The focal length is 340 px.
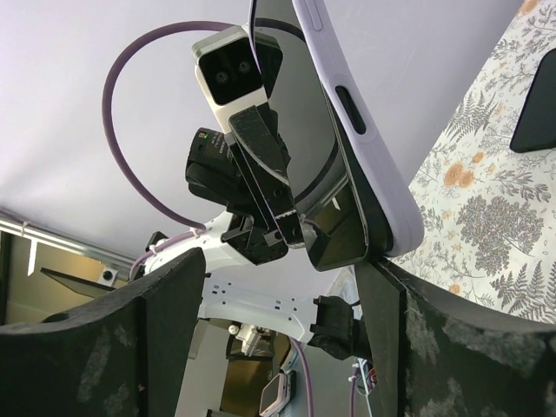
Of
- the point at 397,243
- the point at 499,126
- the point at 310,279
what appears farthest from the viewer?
the point at 310,279

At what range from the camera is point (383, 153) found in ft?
0.387

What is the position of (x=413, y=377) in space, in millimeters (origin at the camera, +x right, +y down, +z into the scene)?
(33, 42, 85)

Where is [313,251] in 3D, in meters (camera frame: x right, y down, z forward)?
(0.016, 0.019, 0.167)

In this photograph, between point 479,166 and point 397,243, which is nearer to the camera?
point 397,243

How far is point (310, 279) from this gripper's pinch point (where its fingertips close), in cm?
80.0

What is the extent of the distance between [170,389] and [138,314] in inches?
1.51

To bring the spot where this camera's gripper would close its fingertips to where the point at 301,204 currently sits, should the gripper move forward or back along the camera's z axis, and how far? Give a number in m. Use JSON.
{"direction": "forward", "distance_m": 0.027}

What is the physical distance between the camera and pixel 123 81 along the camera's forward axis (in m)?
0.691

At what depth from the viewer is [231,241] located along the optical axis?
0.384 metres

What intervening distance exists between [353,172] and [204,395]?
2609mm

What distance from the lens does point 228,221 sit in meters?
0.403

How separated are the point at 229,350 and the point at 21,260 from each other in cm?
167.6

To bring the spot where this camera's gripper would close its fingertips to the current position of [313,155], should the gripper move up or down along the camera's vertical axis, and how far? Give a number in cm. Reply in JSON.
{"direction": "up", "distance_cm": 4.5}

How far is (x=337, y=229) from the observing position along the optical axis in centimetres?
14.3

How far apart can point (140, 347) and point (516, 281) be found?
0.454 m

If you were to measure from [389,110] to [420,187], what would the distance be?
176mm

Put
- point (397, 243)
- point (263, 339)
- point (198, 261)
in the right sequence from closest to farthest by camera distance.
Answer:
point (397, 243), point (198, 261), point (263, 339)

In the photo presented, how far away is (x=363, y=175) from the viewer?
11.9cm

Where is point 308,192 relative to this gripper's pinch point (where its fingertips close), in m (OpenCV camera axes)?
(0.015, -0.029, 0.017)

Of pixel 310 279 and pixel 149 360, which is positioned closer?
pixel 149 360

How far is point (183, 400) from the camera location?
2.237m

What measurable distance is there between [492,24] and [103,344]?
2.674 ft

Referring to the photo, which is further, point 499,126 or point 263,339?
point 263,339

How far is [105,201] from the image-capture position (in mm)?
815

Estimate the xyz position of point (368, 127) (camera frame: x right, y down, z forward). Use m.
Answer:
(0.030, -0.030, 0.118)

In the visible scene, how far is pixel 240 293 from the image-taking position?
55.4 centimetres
